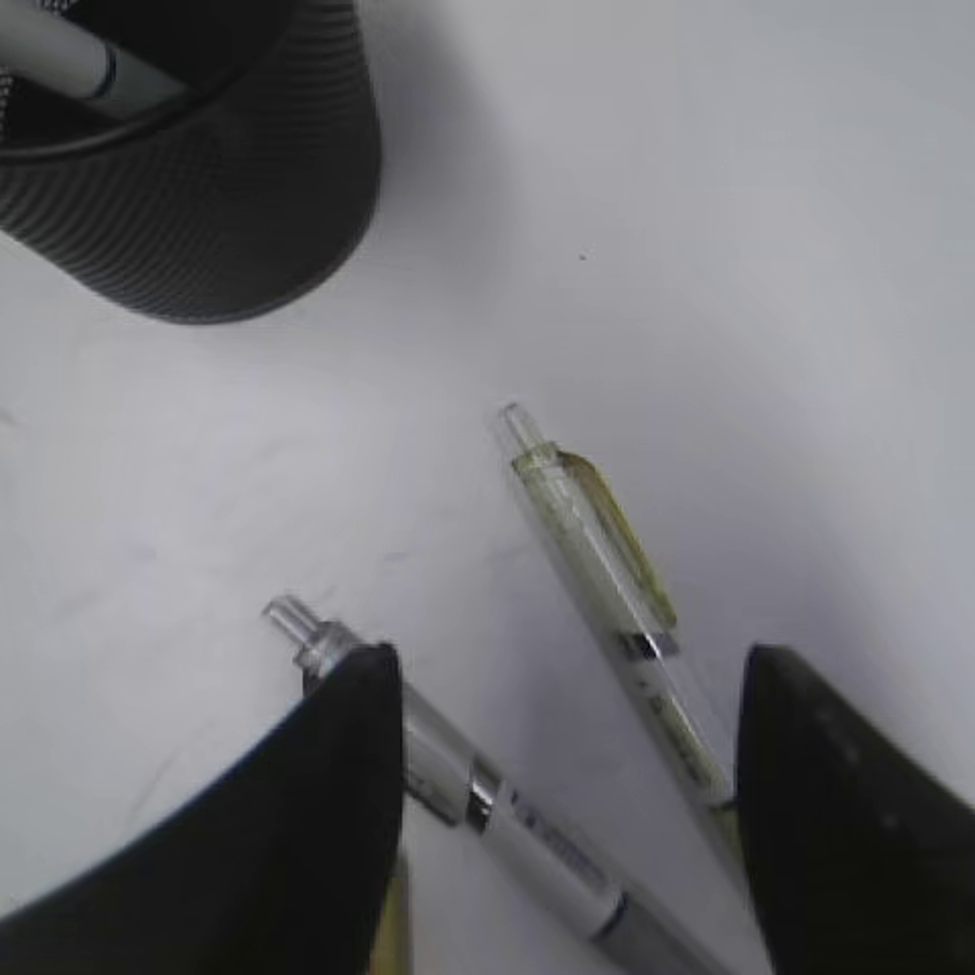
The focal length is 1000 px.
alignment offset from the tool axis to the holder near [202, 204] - 55 millimetres left; 53 millimetres up
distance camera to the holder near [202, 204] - 152 millimetres
